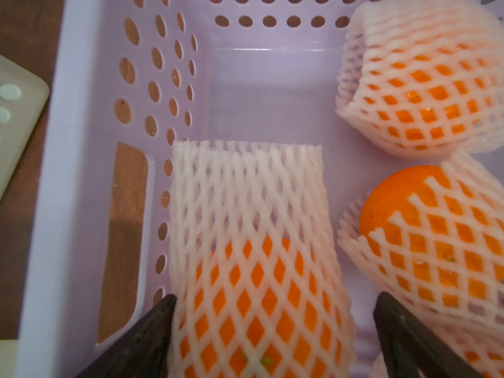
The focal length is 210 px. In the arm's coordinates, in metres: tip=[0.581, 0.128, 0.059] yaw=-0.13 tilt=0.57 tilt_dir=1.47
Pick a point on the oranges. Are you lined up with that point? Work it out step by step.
Oranges: at (406, 193)
Spot straight below the gripper: (280, 306)
Offset right in the image: about 0.057 m
Offset up in the image: about 0.048 m
Image right, in the arm's axes = (cos(yaw), sin(yaw)) = (cos(-0.13), sin(-0.13)) = (0.992, -0.130)
Image up, in the arm's axes = (-sin(yaw), cos(yaw)) = (0.130, 0.992)
Move = offset right * image right + offset up * image up = 0.057 * (0.992, -0.130) + 0.048 * (0.130, 0.992) = (0.063, 0.040) m
New position = tip + move = (0.581, 0.128) + (0.063, 0.040) = (0.644, 0.168) m
Length of the move = sqrt(0.063^2 + 0.040^2) = 0.075 m
Lined up (within 0.02 m)? 0.075 >= 0.02, so no
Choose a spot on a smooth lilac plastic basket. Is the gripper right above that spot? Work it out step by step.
Smooth lilac plastic basket: at (78, 163)
Spot straight below the gripper: (280, 306)
Offset right in the image: about -0.061 m
Offset up in the image: about 0.053 m
Image right, in the arm's axes = (cos(yaw), sin(yaw)) = (cos(-0.13), sin(-0.13)) = (0.992, -0.130)
Image up, in the arm's axes = (-sin(yaw), cos(yaw)) = (0.130, 0.992)
Move = offset right * image right + offset up * image up = -0.061 * (0.992, -0.130) + 0.053 * (0.130, 0.992) = (-0.054, 0.061) m
New position = tip + move = (0.581, 0.128) + (-0.054, 0.061) = (0.527, 0.189) m
Length of the move = sqrt((-0.054)^2 + 0.061^2) = 0.081 m
Lined up (within 0.02 m)? 0.081 >= 0.02, so no
